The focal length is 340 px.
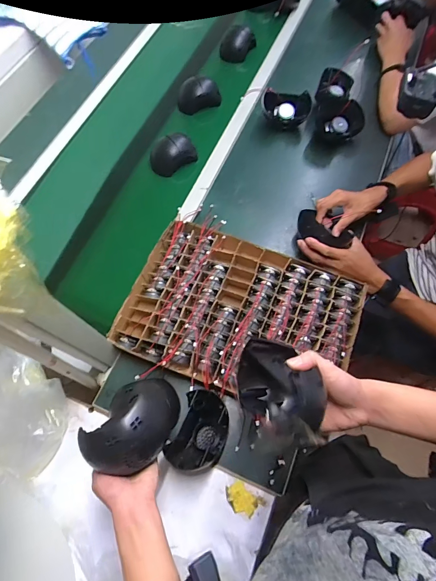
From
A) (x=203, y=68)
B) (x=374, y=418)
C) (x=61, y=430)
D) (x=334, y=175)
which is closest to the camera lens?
(x=374, y=418)

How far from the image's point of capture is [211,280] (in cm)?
71.9

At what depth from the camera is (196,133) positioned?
38.32 inches

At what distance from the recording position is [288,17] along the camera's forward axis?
1178 mm

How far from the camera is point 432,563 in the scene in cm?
23.7

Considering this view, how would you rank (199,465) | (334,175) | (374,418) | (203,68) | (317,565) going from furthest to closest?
1. (203,68)
2. (334,175)
3. (199,465)
4. (374,418)
5. (317,565)

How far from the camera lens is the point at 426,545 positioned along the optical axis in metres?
0.248

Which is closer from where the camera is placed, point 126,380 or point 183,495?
point 183,495

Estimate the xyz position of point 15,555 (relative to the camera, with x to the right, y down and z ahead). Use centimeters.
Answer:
(-34.6, 45.2, 57.6)

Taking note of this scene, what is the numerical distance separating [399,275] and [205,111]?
2.425 ft

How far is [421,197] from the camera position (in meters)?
1.213

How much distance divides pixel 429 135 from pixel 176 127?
0.822 metres

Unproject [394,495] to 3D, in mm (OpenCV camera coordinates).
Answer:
(176, 205, 337)

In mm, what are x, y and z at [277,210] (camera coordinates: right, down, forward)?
(178, -241, 1017)

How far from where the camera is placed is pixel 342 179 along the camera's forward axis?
916mm

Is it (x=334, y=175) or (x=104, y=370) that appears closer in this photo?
(x=104, y=370)

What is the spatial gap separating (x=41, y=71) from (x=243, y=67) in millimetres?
935

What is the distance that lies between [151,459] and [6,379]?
13.07 inches

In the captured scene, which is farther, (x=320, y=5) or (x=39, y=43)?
(x=320, y=5)

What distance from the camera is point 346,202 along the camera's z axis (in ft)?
2.428

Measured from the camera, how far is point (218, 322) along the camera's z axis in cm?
68.3

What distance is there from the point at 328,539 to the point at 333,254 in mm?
525

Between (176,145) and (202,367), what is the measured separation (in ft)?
1.903
